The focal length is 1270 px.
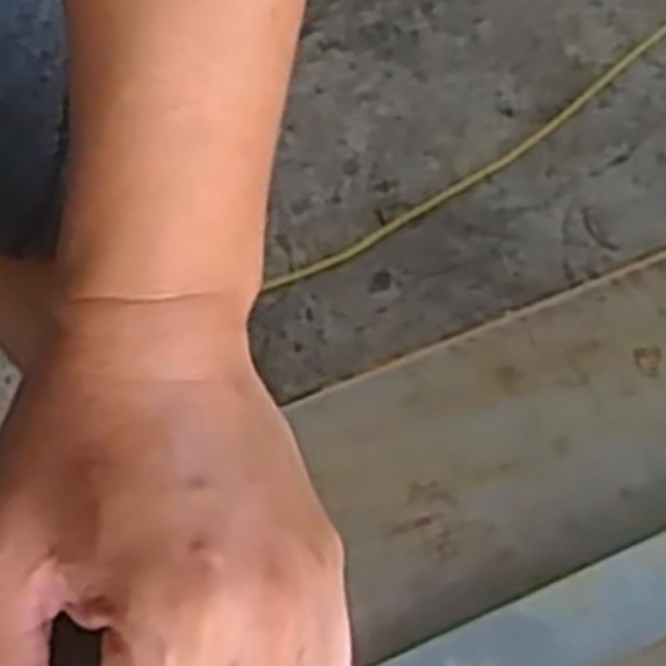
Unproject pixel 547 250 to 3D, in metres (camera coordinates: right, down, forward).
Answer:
(0.209, -0.080, 1.283)

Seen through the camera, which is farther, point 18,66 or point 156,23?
point 18,66

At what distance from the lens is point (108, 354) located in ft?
1.015

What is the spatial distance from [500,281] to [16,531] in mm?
1002

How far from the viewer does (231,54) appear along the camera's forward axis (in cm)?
31.0

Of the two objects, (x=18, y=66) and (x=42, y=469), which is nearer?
(x=42, y=469)

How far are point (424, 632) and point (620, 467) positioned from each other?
7.6 centimetres

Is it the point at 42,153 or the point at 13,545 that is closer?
the point at 13,545

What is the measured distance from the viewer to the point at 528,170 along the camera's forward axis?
1.316 m

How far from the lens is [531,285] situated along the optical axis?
4.149 feet

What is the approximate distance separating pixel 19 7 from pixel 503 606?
1.247 ft

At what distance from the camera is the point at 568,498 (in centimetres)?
37.2

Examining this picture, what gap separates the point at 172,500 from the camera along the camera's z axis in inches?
11.55

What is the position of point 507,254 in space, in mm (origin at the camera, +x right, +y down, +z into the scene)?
(170, -77, 1282)

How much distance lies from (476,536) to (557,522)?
24 millimetres

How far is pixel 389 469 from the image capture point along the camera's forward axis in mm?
372

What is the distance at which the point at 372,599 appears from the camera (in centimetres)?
35.6

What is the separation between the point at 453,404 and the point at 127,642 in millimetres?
137

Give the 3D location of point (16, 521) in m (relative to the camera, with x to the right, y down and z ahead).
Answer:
(-0.076, 0.045, 0.299)

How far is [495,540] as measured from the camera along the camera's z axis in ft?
1.193

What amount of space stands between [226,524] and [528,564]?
0.105 m
